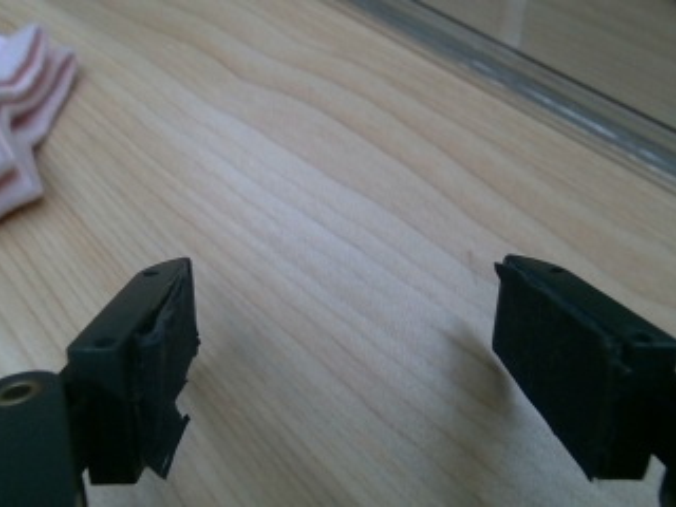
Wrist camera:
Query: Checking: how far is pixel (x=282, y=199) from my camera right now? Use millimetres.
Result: 130mm
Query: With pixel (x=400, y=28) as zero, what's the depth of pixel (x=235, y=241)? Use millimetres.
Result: -48mm
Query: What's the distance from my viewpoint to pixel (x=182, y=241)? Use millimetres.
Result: 122mm
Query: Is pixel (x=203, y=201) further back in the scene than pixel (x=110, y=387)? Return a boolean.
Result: True
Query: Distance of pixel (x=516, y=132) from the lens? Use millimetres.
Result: 147mm
